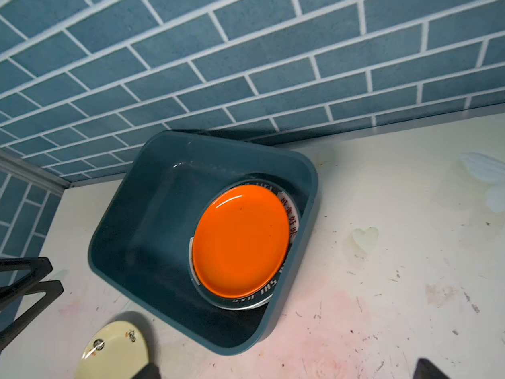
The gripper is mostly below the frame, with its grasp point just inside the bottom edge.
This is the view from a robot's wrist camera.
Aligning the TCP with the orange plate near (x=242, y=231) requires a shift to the left.
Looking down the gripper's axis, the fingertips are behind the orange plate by 28.6 cm.
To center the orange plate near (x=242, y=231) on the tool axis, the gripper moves 5.8 cm left and 10.9 cm down.
